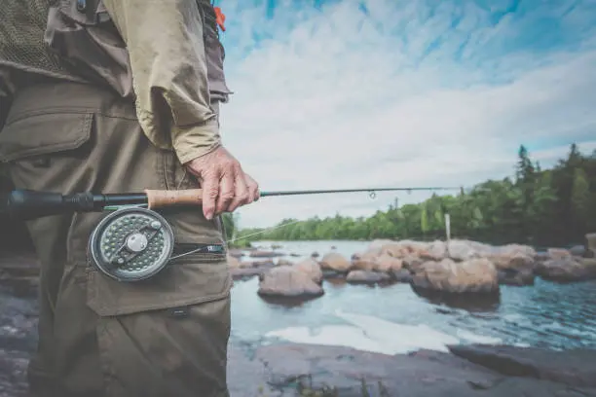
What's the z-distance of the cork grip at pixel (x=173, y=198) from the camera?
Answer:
Roughly 50.6cm.
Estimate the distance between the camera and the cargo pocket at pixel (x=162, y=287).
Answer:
Roughly 49.5cm.
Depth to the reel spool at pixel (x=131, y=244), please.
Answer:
Roughly 49.8cm.
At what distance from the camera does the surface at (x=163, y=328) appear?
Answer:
Roughly 48.1cm.
